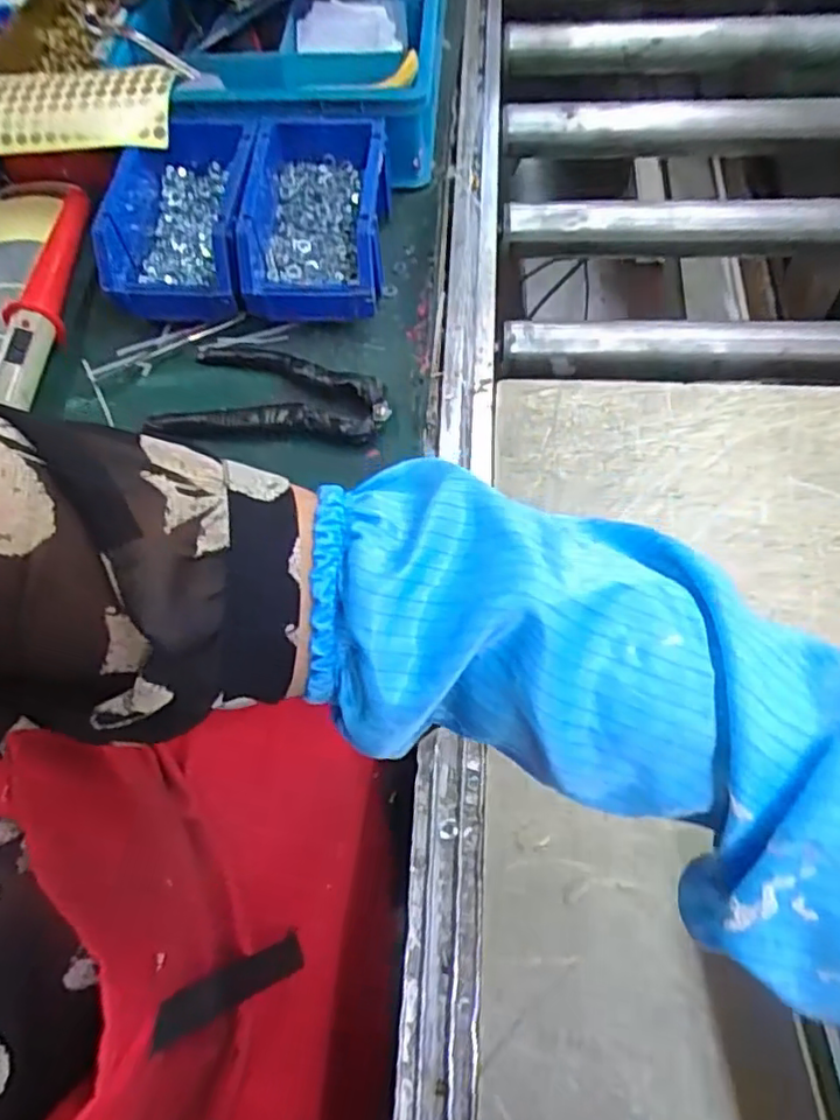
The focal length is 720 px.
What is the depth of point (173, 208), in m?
0.546
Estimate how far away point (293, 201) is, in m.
0.535
